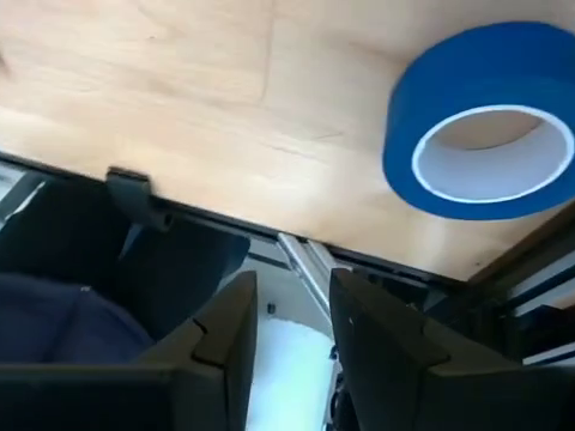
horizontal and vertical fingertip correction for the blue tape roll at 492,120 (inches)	right 2.8 and up 1.6
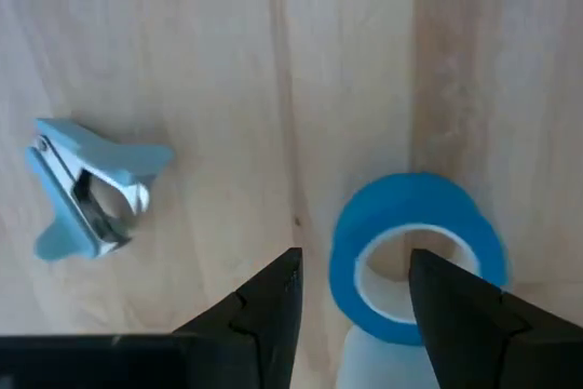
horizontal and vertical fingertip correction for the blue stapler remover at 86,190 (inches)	left 4.0 and up 0.5
